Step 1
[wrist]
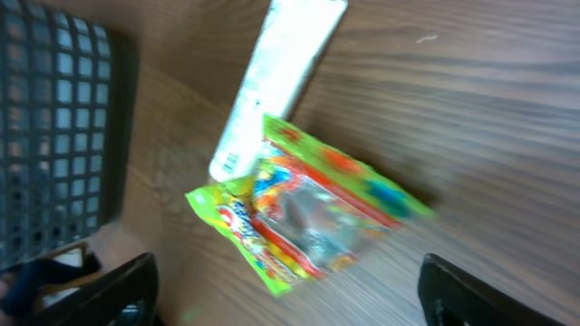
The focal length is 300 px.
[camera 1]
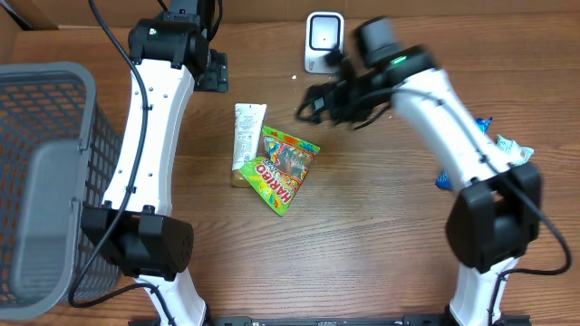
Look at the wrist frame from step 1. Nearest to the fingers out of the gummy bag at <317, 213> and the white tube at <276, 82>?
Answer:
Closest is the gummy bag.
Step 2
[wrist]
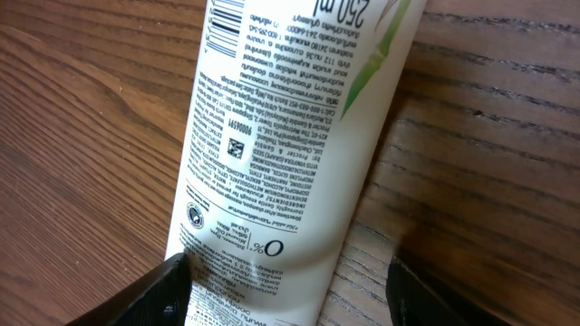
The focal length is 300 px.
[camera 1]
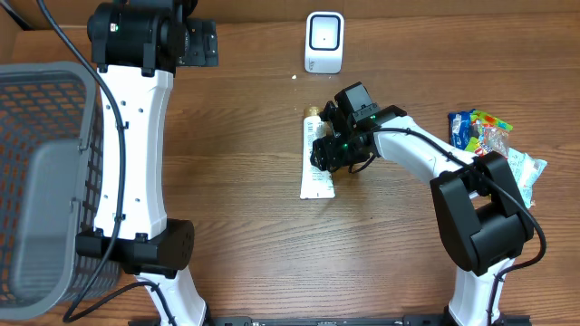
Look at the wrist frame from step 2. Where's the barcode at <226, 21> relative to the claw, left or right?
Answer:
It's left for the barcode at <226, 21>.
